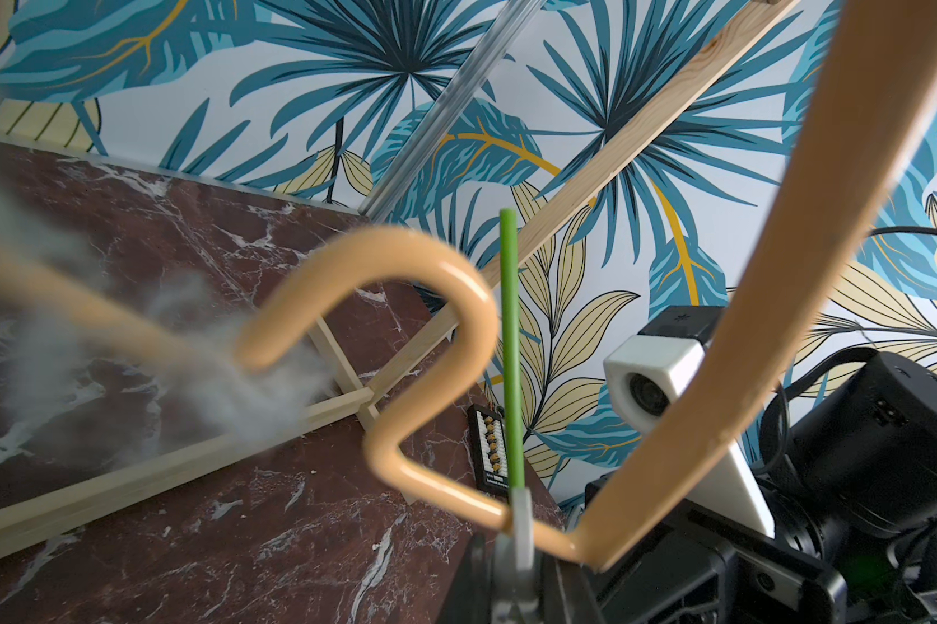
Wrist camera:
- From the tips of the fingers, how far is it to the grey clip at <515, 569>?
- 1.5cm
